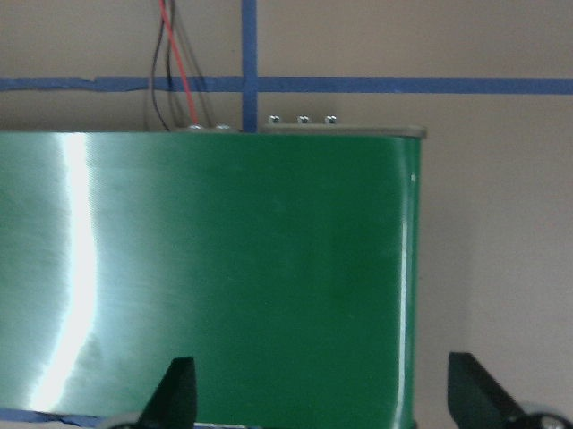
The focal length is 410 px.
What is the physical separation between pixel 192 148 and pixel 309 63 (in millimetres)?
108

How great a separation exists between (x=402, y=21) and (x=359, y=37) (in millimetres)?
28

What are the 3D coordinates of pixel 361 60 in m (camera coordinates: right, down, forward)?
(0.046, -0.099, 0.266)

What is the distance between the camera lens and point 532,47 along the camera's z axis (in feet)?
0.842

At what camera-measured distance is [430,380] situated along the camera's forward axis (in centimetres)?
28.0

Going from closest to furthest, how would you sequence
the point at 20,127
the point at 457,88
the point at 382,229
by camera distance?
the point at 382,229 < the point at 457,88 < the point at 20,127

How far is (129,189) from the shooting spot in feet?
0.704

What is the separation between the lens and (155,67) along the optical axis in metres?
0.277

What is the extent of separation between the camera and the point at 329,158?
203 millimetres

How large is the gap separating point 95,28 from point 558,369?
384 mm

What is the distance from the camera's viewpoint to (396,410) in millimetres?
211

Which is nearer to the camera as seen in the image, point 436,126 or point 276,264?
point 276,264

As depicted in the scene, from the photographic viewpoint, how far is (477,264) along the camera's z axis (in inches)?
10.65

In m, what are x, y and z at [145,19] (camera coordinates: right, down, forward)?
(-0.096, -0.130, 0.275)

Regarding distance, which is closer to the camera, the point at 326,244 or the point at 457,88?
the point at 326,244

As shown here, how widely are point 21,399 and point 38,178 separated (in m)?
0.122

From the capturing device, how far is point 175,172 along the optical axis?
21.1 cm

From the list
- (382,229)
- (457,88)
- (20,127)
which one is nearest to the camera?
(382,229)

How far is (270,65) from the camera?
27.1 cm

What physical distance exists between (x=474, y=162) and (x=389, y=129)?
5.9 centimetres

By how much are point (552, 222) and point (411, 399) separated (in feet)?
0.487

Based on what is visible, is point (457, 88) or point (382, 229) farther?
point (457, 88)

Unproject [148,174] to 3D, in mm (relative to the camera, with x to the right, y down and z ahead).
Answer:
(-73, -20, 213)
